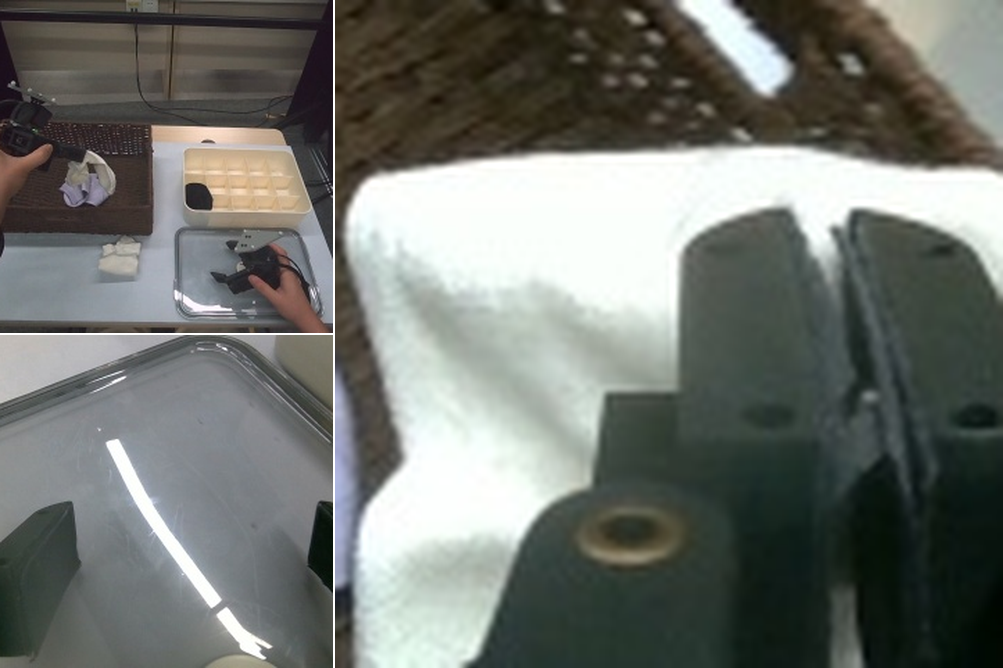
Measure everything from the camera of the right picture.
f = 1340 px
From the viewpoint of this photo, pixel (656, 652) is 6 cm away.
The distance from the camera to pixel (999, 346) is 9 cm.
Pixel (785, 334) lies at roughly 9 cm from the camera.
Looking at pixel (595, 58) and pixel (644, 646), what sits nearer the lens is pixel (644, 646).
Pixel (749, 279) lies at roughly 10 cm from the camera.
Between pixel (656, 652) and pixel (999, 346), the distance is 4 cm.
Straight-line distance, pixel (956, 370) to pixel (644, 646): 3 cm.
